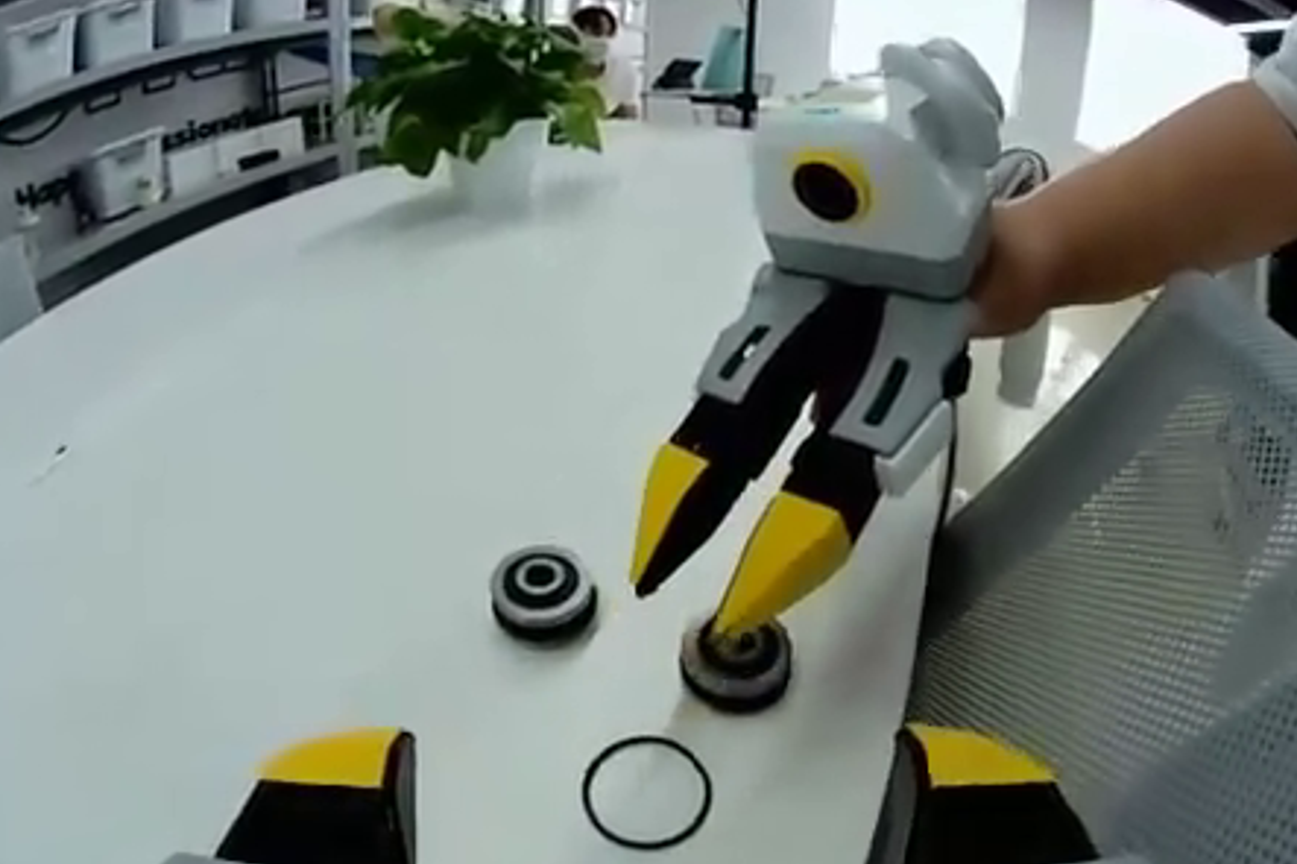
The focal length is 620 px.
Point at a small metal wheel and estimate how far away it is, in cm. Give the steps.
Position in the image: (540, 584)
Edges: (493, 594), (595, 594)
Apparent size = 595 - 493 = 102 px
Real size: about 4.1 cm
Depth = focal length * real size / apparent size = 620 * 4.1 / 102 = 24.9 cm
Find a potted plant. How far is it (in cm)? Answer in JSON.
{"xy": [475, 92], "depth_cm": 65.9}
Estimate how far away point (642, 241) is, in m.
0.68
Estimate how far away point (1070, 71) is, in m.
3.73
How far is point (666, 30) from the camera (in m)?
4.62
